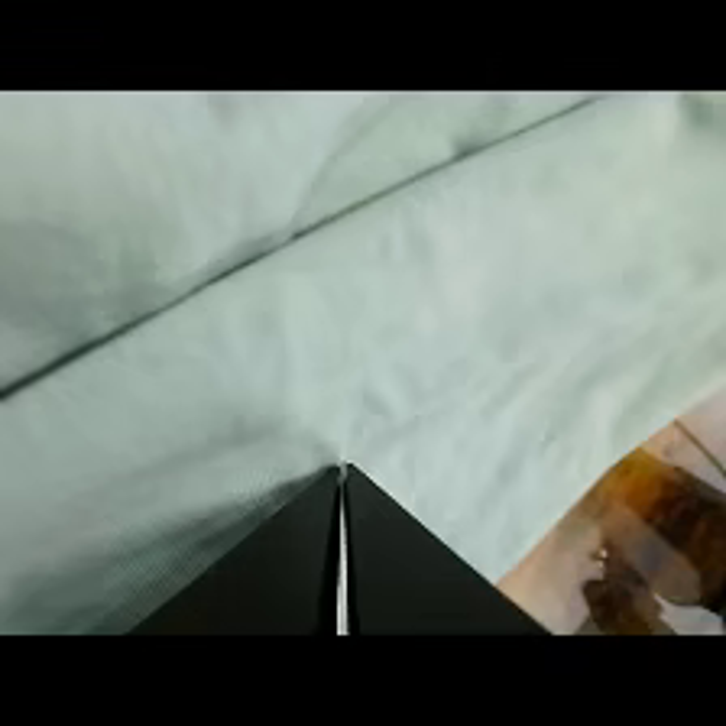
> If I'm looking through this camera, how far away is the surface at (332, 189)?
145 mm
